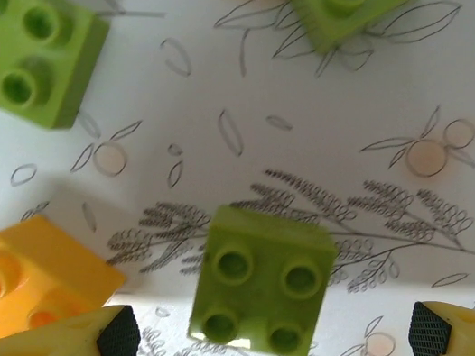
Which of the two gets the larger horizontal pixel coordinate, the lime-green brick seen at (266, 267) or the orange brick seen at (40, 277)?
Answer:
The lime-green brick
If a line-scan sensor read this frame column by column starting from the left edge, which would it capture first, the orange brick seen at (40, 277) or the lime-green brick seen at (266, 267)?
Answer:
The orange brick
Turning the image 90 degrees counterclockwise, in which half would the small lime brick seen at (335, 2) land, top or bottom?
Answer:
Top
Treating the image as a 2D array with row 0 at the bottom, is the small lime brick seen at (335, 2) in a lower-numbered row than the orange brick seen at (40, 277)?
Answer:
No
